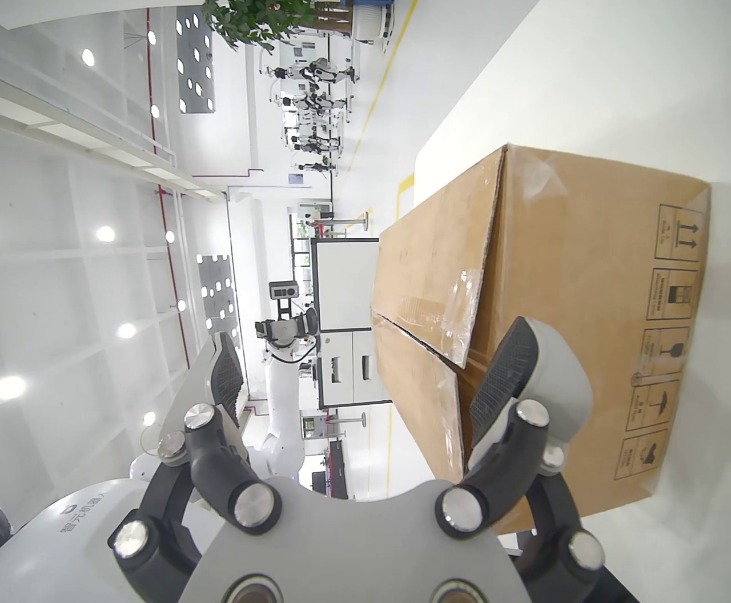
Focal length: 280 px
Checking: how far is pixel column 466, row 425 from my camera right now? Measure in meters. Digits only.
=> 0.148
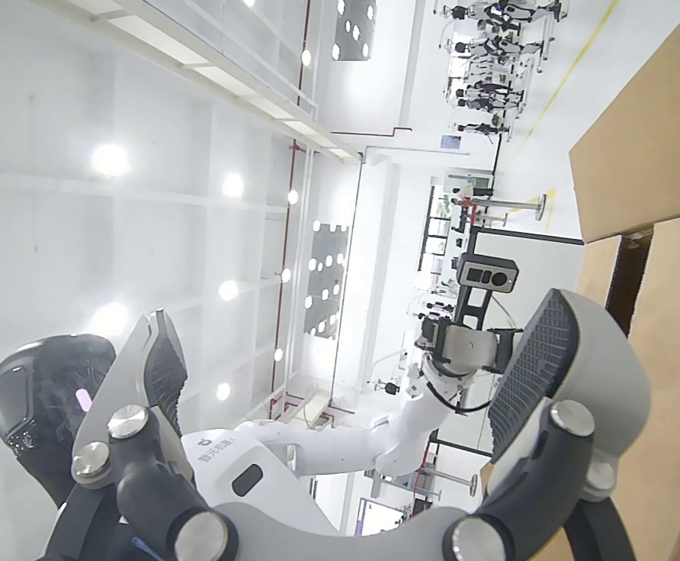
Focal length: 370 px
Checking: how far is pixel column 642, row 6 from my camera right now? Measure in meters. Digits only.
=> 2.066
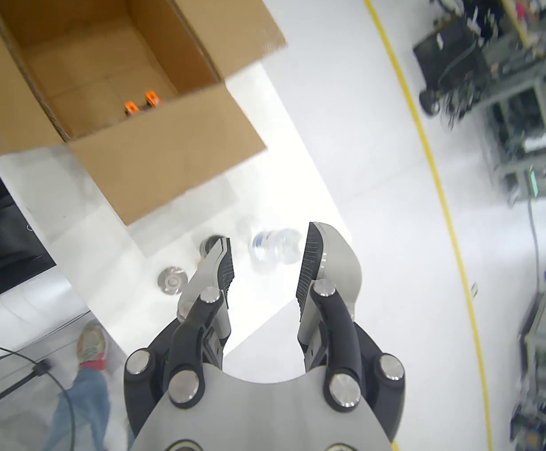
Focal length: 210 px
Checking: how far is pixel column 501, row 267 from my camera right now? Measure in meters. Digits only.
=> 2.483
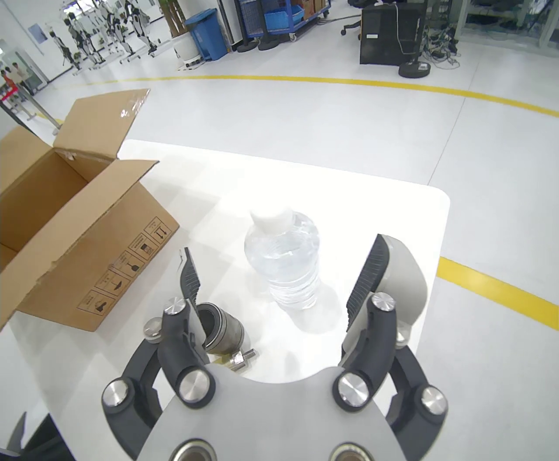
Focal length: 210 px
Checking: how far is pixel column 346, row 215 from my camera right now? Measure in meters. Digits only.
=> 0.343
